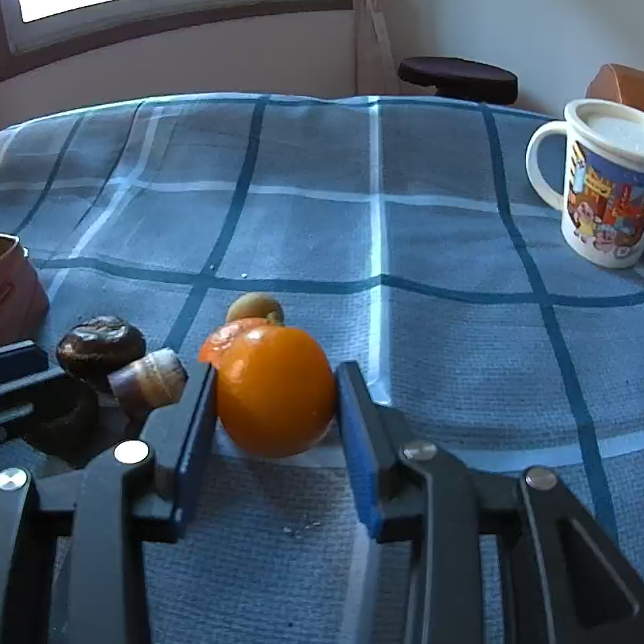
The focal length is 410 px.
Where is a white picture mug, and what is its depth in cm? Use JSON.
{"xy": [605, 161], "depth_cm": 18.4}
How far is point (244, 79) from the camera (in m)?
1.646
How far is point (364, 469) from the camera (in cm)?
7.7
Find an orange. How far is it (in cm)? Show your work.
Position in the image: (275, 377)
Endpoints: (217, 390), (335, 390)
Span in the image = 335 - 217 = 118 px
True span ≈ 3.3 cm
Depth = focal length * true span / span in the image = 410 * 3.3 / 118 = 11.5 cm
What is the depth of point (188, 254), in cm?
27.1
